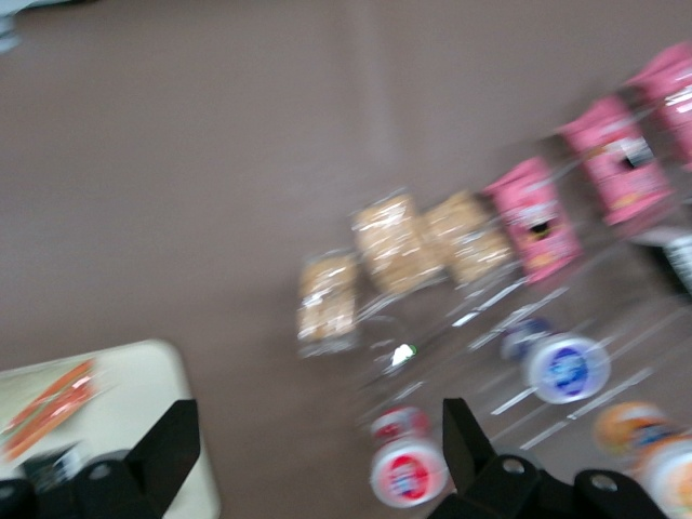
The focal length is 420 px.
The red-lidded gum canister at x=409, y=473 has a depth from the camera of 361 mm.
The point at x=236, y=481 sits 553 mm from the camera.
The camera sees the point at x=37, y=157 at a depth of 526 mm.
From the lens, the point at x=223, y=32 is about 503 mm away.
The red-lidded gum canister at x=409, y=473 and the point at x=562, y=239 are 284 mm apart.
The point at x=24, y=268 has a depth from the camera of 539 mm.
